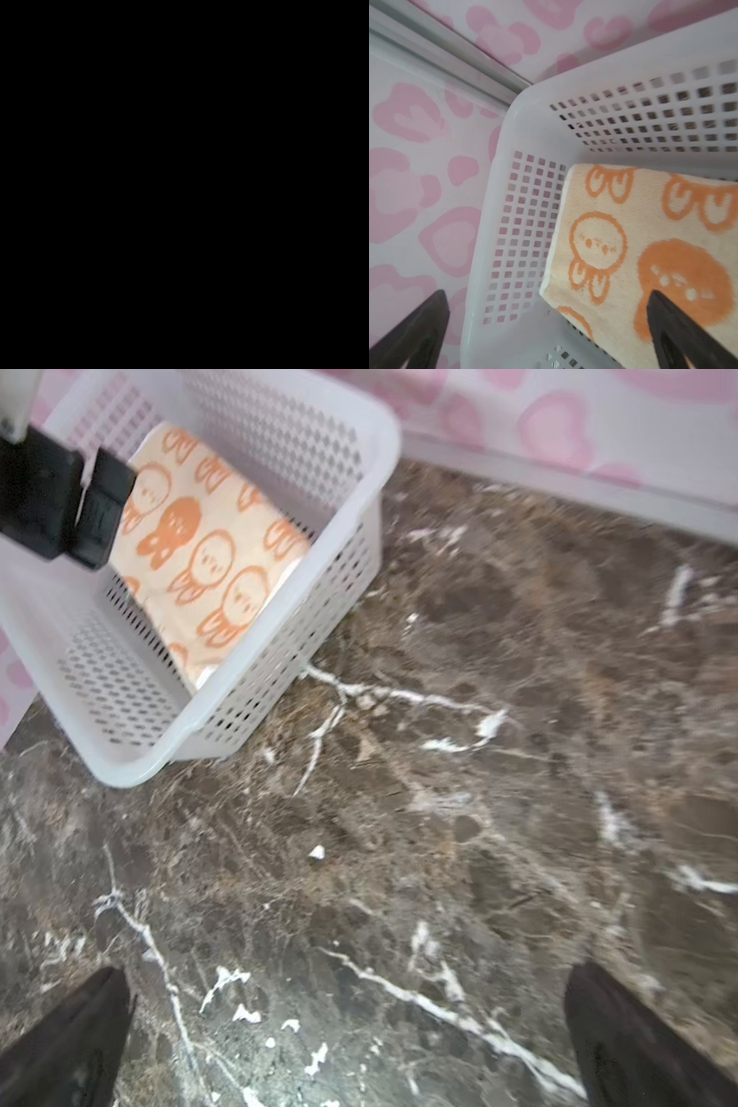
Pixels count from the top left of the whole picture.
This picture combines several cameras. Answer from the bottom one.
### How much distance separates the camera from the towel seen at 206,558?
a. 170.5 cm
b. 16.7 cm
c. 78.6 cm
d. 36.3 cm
d

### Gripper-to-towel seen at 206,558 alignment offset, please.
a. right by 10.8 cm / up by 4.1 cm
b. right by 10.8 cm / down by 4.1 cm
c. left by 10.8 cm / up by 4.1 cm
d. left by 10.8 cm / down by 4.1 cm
c

